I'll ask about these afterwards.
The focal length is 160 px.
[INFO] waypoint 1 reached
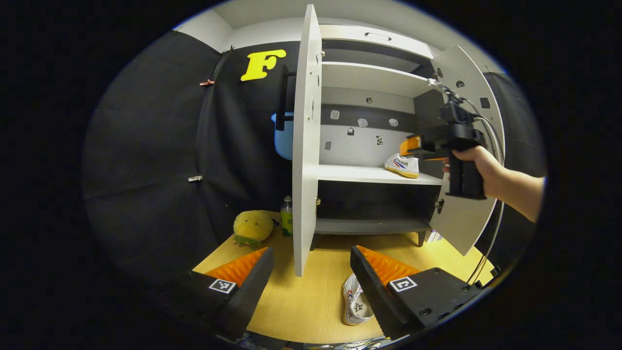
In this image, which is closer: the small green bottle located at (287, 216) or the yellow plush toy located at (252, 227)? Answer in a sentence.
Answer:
The nearer to the camera, of the small green bottle located at (287, 216) and the yellow plush toy located at (252, 227), is the yellow plush toy.
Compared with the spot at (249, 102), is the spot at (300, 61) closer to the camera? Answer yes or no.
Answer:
yes
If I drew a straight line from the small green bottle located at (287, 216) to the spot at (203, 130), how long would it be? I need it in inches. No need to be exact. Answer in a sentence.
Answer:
The direct distance between the small green bottle located at (287, 216) and the spot at (203, 130) works out to 28 inches.
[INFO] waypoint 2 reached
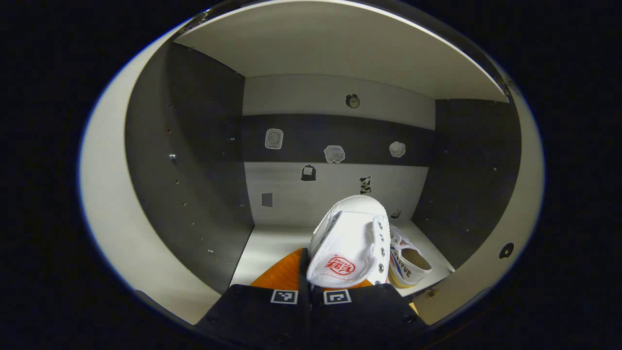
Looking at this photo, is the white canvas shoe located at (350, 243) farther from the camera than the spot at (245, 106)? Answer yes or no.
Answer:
no
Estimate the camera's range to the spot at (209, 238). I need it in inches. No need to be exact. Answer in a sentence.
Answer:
The picture puts the spot at (209, 238) at a depth of 7 inches.
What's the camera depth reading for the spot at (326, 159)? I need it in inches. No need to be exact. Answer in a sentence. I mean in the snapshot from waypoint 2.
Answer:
The camera depth at the spot at (326, 159) is 13 inches.
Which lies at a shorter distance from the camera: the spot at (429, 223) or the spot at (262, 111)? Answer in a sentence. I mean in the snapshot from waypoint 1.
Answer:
Between the spot at (429, 223) and the spot at (262, 111), the one closer to the camera is the spot at (429, 223).
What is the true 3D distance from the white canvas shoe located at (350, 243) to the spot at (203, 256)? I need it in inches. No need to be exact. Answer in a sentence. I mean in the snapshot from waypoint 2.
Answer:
The straight-line distance between the white canvas shoe located at (350, 243) and the spot at (203, 256) is 8 inches.
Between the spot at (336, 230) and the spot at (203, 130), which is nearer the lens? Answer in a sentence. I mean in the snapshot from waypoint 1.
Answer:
Depth-wise, of the spot at (203, 130) and the spot at (336, 230), the nearer is the spot at (336, 230).
